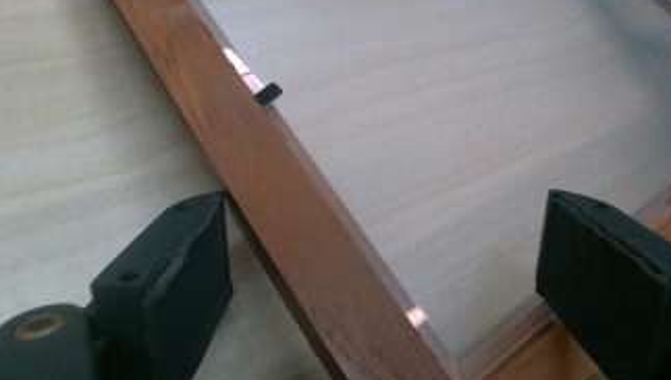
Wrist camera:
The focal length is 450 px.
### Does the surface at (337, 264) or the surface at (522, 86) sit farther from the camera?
The surface at (522, 86).

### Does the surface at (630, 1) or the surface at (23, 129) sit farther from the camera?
The surface at (630, 1).

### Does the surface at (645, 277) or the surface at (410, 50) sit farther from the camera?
The surface at (410, 50).

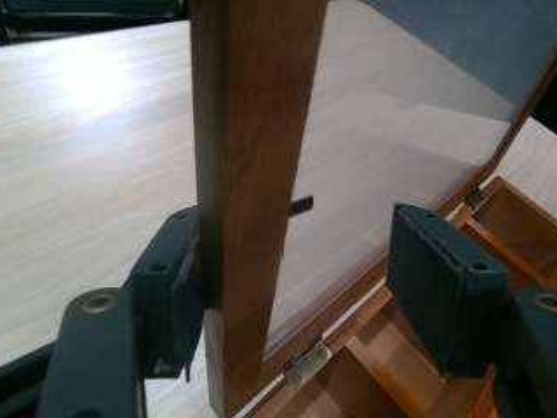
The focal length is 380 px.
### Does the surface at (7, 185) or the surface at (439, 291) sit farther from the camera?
The surface at (7, 185).

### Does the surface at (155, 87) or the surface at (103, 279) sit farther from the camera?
The surface at (155, 87).

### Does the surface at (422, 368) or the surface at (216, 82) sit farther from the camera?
The surface at (422, 368).

